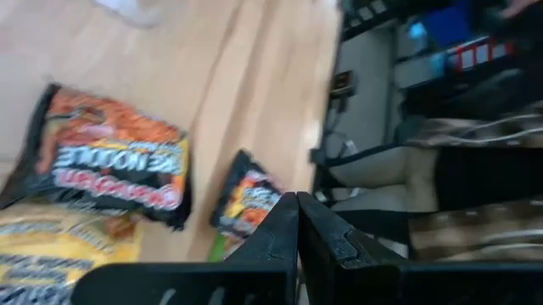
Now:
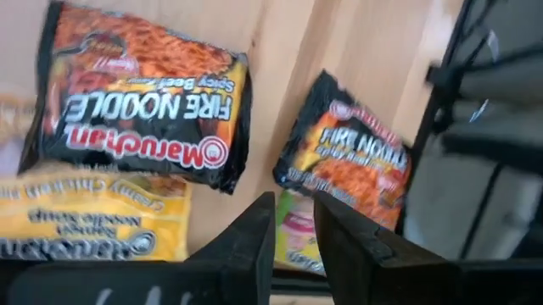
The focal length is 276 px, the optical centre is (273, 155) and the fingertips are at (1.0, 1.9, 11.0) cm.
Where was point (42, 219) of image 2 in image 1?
out of view
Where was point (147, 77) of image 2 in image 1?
[121, 140]
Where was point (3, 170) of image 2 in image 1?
out of view
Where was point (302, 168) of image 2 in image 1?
[231, 215]
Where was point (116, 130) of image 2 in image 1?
[98, 174]
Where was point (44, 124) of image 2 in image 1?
[36, 167]
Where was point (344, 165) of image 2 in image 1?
[261, 213]
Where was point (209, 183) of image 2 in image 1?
[167, 220]
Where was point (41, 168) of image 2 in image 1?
[12, 210]
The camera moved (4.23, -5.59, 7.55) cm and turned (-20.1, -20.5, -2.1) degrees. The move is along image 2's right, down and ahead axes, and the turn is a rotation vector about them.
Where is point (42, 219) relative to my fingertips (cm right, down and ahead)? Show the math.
Same point in image 1: out of view, so can't triangulate
Estimated depth ≈ 19.0 cm
Right of the camera ≈ -16.1 cm
Down from the camera ≈ 4.5 cm
Offset = (right, down, depth) - fingertips = (-16.1, 4.5, 19.0) - (1.0, 1.9, 11.0) = (-17.1, 2.6, 8.0) cm
Is that point where the fingertips would close? no
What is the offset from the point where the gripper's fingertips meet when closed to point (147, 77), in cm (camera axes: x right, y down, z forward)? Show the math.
Same point in image 1: (121, 140)
Lens distortion: small
With the camera's turn undone = (121, 140) rotated by (20.1, 20.5, 2.1) degrees = (229, 40)
Shift in x = 229 - 147 = 82 px
Pixels from centre = 229 - 273 = -44 px
Depth = (focal length · move right - pixels from centre · move ahead) / shift = (276 · 4.23 - (-44) · 7.55) / 82 = (1167.48 - (-332.2)) / 82 = 1499.68 / 82 = 18.3 cm
Right of the camera = (x - centre x) · depth / focal length = (147 - 273) · 18.3 / 276 = -8.4 cm
Down from the camera = (y - centre y) · depth / focal length = (77 - 155) · 18.3 / 276 = -5.2 cm
Offset = (right, down, depth) - fingertips = (-8.4, -5.2, 18.3) - (1.0, 1.9, 11.0) = (-9.4, -7.1, 7.3) cm
Is that point where the fingertips would close? no
